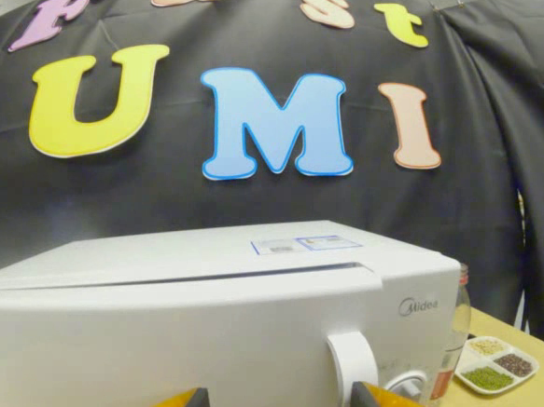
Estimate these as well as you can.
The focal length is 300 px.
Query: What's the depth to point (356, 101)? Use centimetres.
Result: 74.6 cm.
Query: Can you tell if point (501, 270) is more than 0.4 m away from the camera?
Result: Yes.
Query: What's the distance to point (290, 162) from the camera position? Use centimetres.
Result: 67.9 cm.
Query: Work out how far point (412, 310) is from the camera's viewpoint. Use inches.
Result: 6.8 in.
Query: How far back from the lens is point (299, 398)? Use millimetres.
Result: 156 mm.
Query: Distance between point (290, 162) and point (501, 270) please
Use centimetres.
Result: 76.6 cm.
